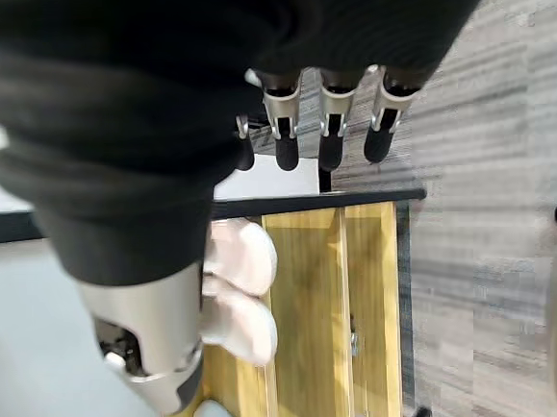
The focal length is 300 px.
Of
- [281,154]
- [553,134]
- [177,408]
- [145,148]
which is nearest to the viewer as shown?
[145,148]

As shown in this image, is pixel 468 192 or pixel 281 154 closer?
pixel 281 154

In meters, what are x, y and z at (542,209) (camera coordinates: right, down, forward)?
(0.450, 0.003, 0.513)

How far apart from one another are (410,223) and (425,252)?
0.233ft

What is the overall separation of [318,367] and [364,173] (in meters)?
0.463

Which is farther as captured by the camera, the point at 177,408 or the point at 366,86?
the point at 366,86

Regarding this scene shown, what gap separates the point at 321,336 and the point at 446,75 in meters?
0.564

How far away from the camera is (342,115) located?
0.156 m

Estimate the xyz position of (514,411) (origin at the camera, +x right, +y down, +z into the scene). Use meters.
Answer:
(0.453, 0.390, 0.549)

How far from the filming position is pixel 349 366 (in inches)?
19.87

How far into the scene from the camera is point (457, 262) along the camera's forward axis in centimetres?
61.6

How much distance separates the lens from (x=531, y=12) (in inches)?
20.06

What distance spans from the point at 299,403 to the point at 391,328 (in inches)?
9.70

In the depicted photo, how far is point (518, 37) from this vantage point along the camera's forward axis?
0.526 m

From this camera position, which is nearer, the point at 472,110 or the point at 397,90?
the point at 397,90

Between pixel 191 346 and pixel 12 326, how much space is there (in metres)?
0.493

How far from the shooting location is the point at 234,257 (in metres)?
0.376

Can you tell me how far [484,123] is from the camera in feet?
1.869

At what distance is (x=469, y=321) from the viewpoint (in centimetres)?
60.3

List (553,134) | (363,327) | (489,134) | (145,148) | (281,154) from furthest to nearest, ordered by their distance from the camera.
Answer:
(363,327)
(489,134)
(553,134)
(281,154)
(145,148)

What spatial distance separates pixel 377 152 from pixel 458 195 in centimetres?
52.8

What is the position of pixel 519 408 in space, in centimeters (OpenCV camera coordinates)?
(45.7, 38.1, 54.3)

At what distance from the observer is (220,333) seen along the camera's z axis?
0.403 m
